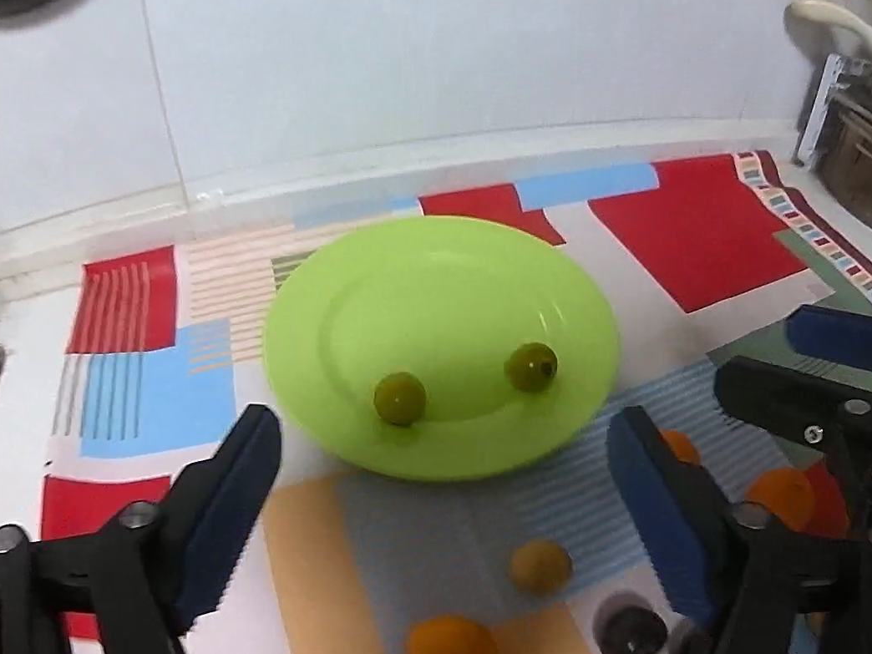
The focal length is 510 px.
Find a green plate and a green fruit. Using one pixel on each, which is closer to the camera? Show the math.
Green plate: at (438, 300), depth ≈ 34.8 cm
Green fruit: at (531, 367), depth ≈ 27.8 cm
Compare the depths: 27.8 < 34.8
Closer to the camera: green fruit
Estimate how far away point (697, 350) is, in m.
0.323
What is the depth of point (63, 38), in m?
0.257
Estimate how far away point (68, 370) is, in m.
0.274
